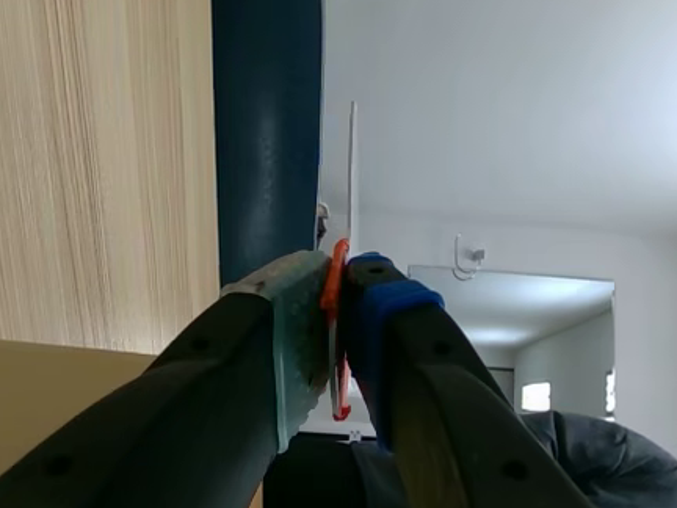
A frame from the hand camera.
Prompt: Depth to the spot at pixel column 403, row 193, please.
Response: 253.6 cm

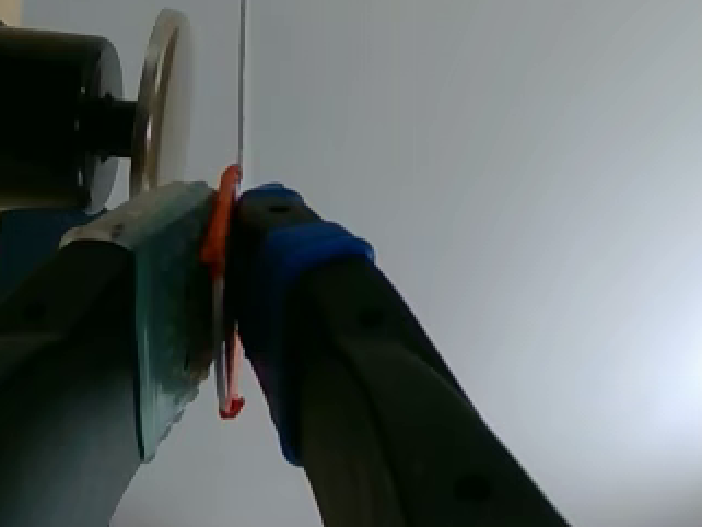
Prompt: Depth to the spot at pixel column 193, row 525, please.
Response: 258.6 cm

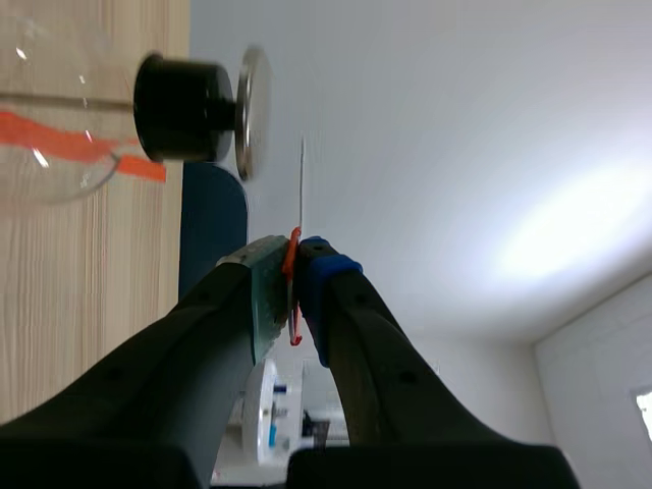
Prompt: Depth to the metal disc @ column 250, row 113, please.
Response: 13.0 cm

